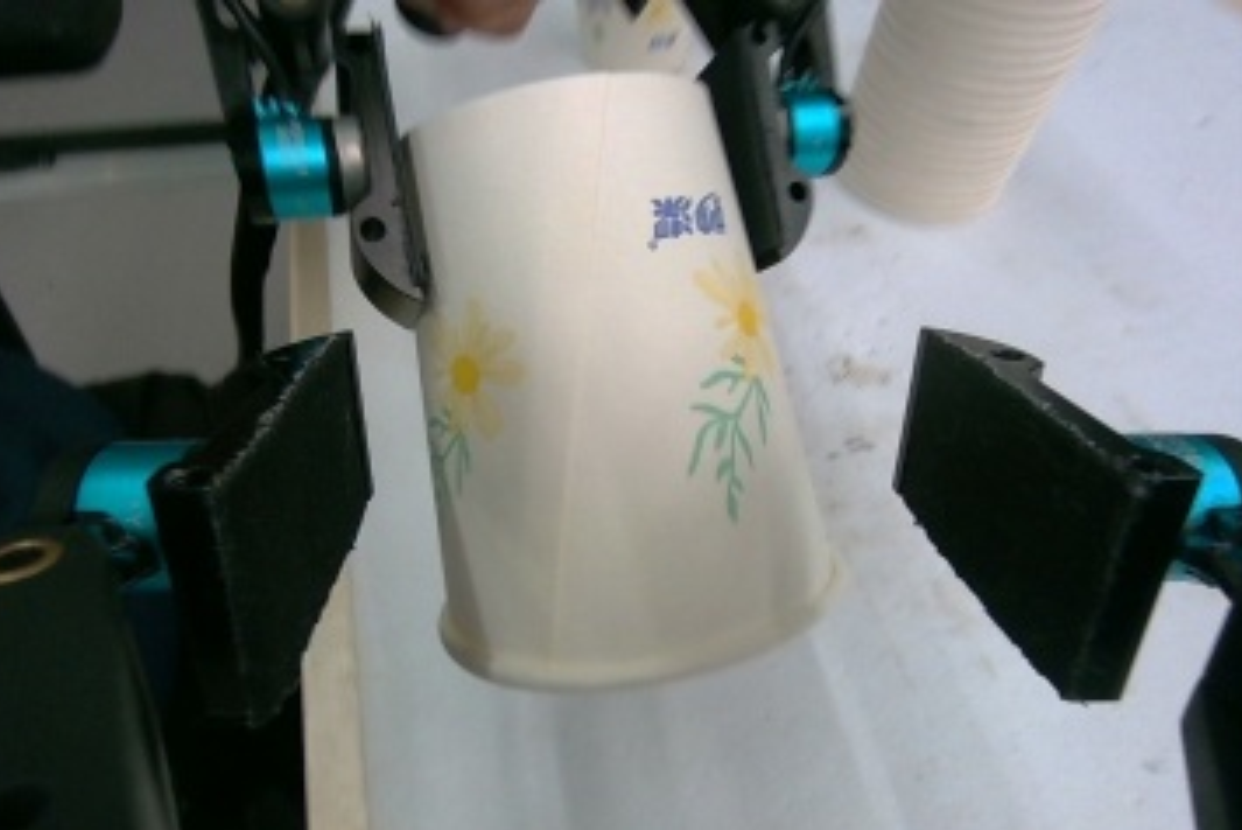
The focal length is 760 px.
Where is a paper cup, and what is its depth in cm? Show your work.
Position in the image: (638, 555)
Edges: (511, 91), (658, 679)
Size in the image = sqrt((658 - 511)**2 + (679 - 91)**2) = 606 px
Physical size ~ 8.3 cm
Depth = focal length * physical size / size in the image = 760 * 8.3 / 606 = 10.4 cm
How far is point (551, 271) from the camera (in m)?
0.10
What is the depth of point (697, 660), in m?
0.10
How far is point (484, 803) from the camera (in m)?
0.18
